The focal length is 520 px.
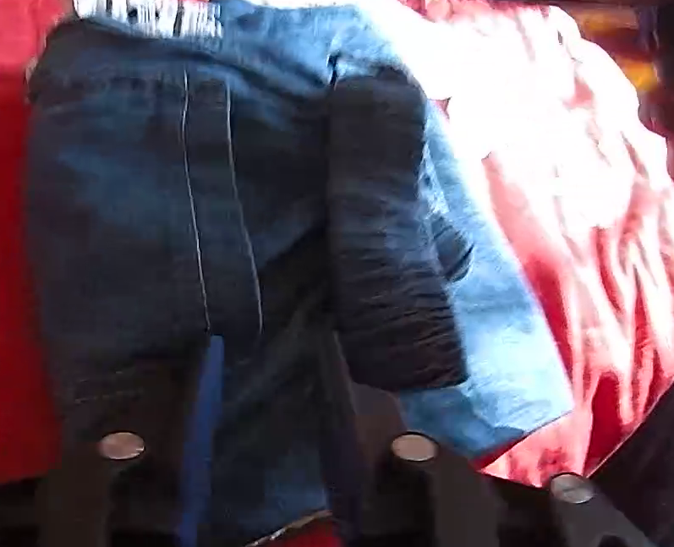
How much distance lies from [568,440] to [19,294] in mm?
248

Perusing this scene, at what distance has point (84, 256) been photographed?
0.13 metres

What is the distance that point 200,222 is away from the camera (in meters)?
0.14

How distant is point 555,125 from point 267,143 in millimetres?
280

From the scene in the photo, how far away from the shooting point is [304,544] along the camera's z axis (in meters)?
0.16

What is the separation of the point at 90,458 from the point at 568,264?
253 mm

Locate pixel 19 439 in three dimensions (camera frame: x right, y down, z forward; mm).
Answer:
(-90, 51, 127)

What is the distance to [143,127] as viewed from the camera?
145 mm

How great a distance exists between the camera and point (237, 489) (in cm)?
12.5

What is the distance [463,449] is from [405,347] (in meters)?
0.07

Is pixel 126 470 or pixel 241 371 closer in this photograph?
pixel 126 470

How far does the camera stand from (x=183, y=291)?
13.0 cm

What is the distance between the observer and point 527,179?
0.29 meters

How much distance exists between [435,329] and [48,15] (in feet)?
0.74

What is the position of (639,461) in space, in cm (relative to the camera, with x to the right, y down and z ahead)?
(18.6, 11.6, 26.3)

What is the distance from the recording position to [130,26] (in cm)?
16.0

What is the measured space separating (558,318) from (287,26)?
0.638 ft

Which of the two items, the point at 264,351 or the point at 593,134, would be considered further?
the point at 593,134

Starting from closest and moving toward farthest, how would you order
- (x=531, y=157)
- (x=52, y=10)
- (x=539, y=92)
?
(x=52, y=10), (x=531, y=157), (x=539, y=92)

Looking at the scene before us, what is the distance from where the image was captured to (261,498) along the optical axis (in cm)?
12.6

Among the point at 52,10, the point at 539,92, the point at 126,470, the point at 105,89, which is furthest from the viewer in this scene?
the point at 539,92

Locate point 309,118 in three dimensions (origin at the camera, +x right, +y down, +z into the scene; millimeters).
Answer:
(-8, -50, 164)

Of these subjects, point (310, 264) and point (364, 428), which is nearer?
point (364, 428)
